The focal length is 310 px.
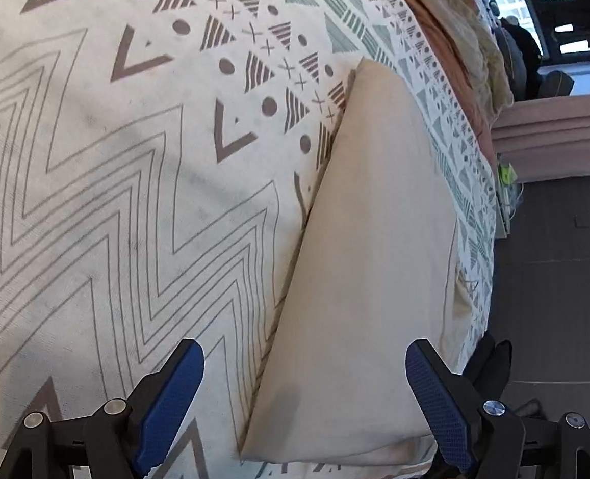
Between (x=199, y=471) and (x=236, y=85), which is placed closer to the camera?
(x=199, y=471)

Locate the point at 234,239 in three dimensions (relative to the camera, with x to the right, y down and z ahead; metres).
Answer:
(-0.036, 0.000, 0.187)

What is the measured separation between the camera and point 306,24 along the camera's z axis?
273 millimetres

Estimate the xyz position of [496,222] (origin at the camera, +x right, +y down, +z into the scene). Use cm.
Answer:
(117.6, -11.3, 156.2)

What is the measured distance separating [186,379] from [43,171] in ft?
0.37

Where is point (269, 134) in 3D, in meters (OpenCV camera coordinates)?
(-0.019, -0.076, 0.218)

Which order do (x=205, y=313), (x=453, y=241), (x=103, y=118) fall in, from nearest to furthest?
(x=103, y=118) < (x=205, y=313) < (x=453, y=241)

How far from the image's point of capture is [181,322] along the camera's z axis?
15.3 cm

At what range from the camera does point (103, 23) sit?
12.5 cm

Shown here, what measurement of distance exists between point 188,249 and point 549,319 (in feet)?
5.95

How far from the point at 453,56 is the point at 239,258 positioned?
944 mm

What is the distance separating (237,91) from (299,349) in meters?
0.18

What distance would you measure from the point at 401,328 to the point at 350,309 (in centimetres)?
7.4

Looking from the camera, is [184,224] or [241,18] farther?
[241,18]

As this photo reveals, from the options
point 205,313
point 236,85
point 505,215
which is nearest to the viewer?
point 205,313

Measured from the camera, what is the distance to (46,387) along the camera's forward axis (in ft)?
0.31

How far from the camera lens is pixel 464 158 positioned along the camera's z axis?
0.71m

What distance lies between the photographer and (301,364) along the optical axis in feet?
0.62

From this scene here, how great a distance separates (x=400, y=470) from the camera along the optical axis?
0.33 m

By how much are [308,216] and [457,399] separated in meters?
0.18

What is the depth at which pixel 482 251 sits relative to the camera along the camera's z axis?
75.5 centimetres

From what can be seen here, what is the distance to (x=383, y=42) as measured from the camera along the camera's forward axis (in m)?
0.42
